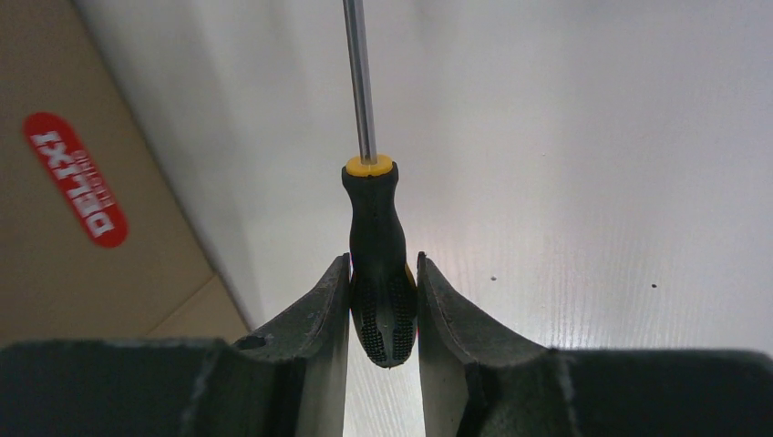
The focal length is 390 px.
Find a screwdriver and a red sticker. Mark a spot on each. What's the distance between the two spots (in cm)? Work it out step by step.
Screwdriver: pixel (382, 286), depth: about 13.2 cm
Red sticker: pixel (52, 138), depth: about 20.3 cm
Difference in the image plane: about 18.6 cm
Depth difference = 20.3 - 13.2 = 7.1 cm
Straight-line distance = sqrt(difference in the image plane^2 + depth difference^2) = sqrt(18.6^2 + 7.1^2) = 19.9 cm
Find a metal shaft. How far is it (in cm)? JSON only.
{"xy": [358, 66], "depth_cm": 10.9}
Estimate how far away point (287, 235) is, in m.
0.28
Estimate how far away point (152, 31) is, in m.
0.23
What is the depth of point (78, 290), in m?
0.20
